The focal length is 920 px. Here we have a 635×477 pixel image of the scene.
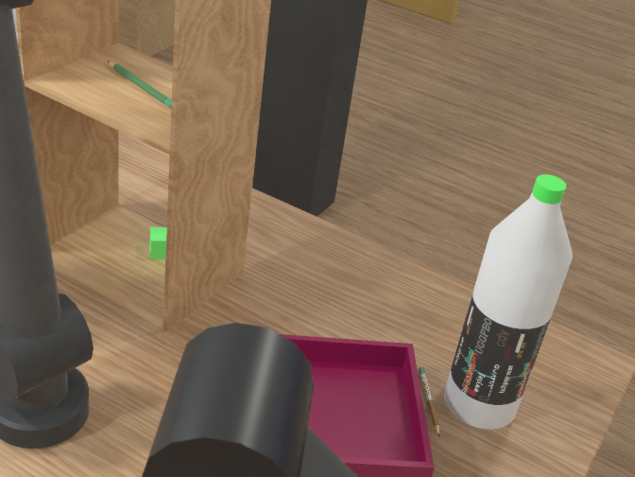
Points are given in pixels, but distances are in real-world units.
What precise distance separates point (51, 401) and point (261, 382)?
0.535 metres

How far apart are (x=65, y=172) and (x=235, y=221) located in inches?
9.29

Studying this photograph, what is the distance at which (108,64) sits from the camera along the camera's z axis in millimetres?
1131

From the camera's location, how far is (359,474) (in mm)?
967

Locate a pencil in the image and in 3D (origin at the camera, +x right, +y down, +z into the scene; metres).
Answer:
(429, 399), at (0.132, 0.190, 1.086)

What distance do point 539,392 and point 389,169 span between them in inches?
63.60

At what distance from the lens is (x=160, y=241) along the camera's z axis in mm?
1220

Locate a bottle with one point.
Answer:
[510,309]

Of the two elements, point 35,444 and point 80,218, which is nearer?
point 35,444

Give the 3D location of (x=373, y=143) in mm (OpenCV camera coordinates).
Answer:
(171, -290, 2813)

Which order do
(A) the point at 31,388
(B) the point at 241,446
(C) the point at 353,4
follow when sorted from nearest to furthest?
(B) the point at 241,446 → (A) the point at 31,388 → (C) the point at 353,4

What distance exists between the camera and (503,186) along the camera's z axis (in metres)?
2.701

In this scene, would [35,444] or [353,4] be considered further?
[353,4]

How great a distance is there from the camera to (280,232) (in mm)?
1333

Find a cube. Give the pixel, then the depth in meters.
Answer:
(158, 242), 1.221 meters

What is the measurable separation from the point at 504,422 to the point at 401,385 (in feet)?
0.416

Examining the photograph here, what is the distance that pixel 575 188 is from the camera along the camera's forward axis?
2.745 meters

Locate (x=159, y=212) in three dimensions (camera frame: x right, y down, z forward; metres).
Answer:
(-0.229, -0.038, 1.335)

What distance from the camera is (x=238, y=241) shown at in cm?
119.9

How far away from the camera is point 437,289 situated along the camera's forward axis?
1272 millimetres
